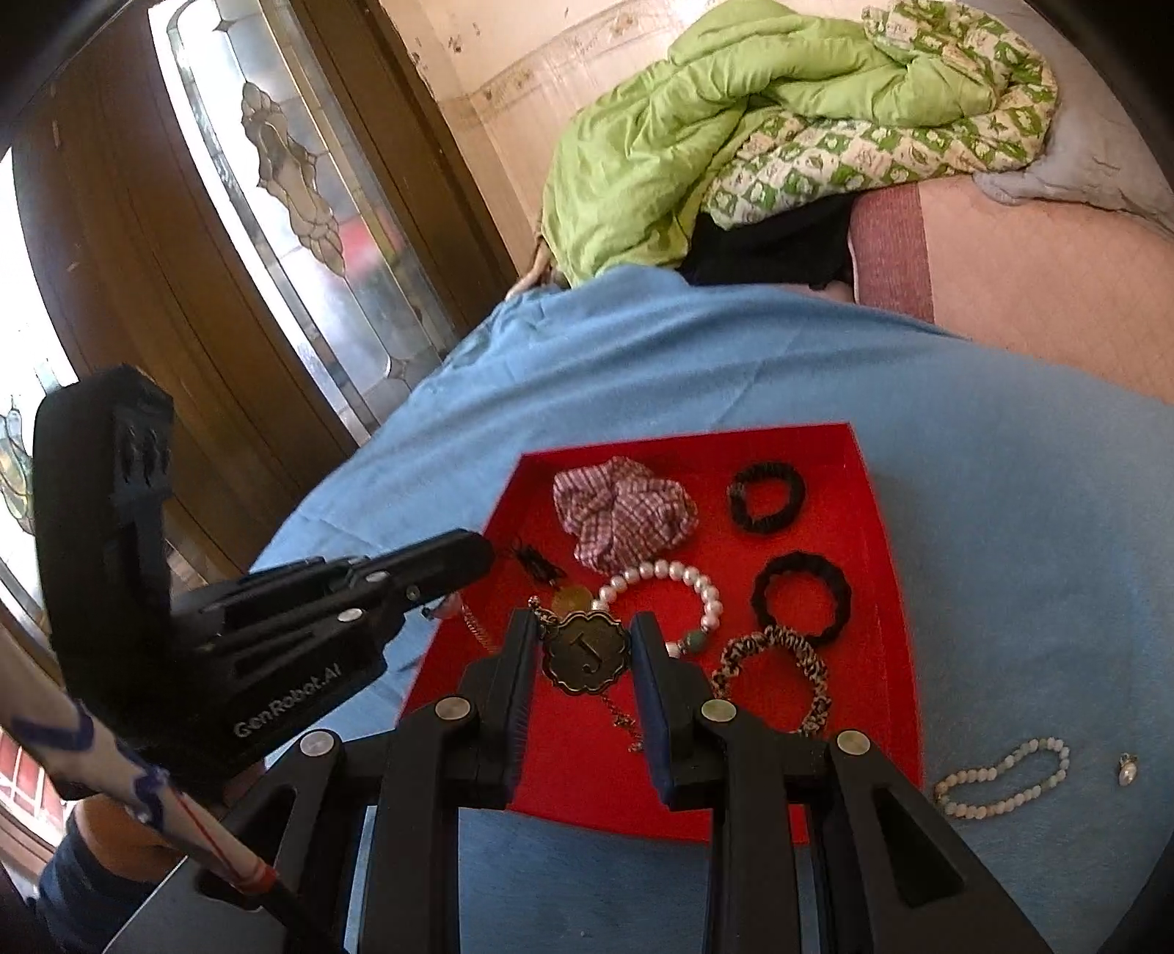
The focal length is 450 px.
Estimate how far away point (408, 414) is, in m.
0.544
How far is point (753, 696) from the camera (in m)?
0.184
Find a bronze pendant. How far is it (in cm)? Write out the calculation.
Location: (588, 650)
Edges: (555, 684), (617, 622)
Apparent size = sqrt((617 - 555)^2 + (684 - 622)^2) = 88 px
Actual size: about 2.5 cm
Depth = focal length * actual size / apparent size = 450 * 2.5 / 88 = 12.8 cm
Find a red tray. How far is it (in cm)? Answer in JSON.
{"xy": [580, 773], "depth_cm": 18.5}
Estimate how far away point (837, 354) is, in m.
0.355
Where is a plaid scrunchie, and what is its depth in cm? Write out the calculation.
Location: (625, 514)
Edges: (566, 531), (681, 487)
Apparent size = sqrt((681 - 566)^2 + (531 - 487)^2) = 123 px
Actual size: about 7.3 cm
Depth = focal length * actual size / apparent size = 450 * 7.3 / 123 = 26.7 cm
